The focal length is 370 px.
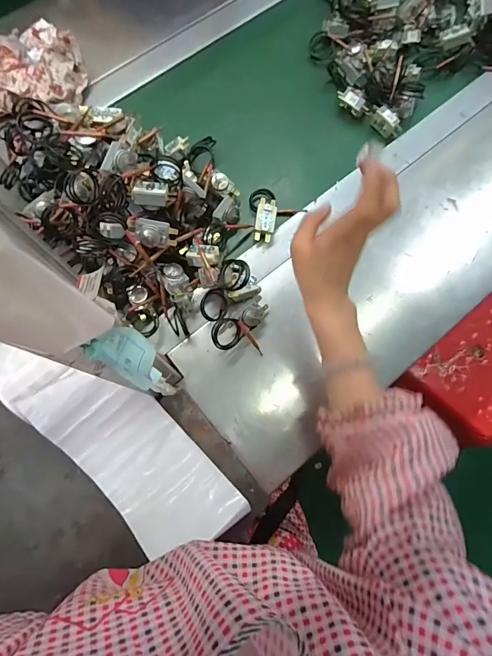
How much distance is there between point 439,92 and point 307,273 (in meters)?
0.486

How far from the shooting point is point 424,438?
32.4 cm

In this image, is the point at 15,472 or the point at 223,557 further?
the point at 15,472

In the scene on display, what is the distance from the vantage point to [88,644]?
0.232m

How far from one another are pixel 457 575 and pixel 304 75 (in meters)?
0.701

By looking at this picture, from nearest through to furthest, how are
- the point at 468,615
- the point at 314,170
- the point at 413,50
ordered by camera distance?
the point at 468,615, the point at 314,170, the point at 413,50

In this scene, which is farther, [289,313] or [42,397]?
[289,313]

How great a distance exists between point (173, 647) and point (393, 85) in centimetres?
71.3

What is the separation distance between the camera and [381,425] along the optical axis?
1.109ft

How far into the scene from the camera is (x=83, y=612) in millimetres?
262

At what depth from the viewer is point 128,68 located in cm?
59.9

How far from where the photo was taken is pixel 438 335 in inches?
19.74

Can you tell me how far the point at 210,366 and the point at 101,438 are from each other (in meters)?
0.156

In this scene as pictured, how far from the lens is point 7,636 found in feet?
0.896

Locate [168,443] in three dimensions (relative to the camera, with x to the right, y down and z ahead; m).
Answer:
(-0.091, 0.136, 0.436)

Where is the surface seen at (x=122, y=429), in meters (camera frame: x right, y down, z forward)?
(-0.144, 0.118, 0.430)

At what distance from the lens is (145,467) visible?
0.427m

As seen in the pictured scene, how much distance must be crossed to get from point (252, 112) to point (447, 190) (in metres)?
0.330

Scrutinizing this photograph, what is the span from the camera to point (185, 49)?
614mm

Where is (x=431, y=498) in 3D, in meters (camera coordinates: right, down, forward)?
(0.156, 0.144, 0.310)

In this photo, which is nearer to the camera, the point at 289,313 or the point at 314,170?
the point at 289,313

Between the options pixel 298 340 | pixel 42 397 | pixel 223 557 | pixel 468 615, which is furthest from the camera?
pixel 298 340

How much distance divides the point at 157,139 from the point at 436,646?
1.885ft
